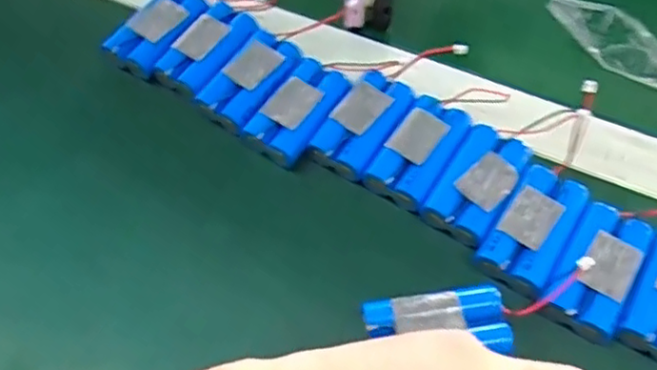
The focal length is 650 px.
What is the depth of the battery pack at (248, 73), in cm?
38.0
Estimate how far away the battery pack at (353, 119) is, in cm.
36.6
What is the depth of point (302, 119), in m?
0.363
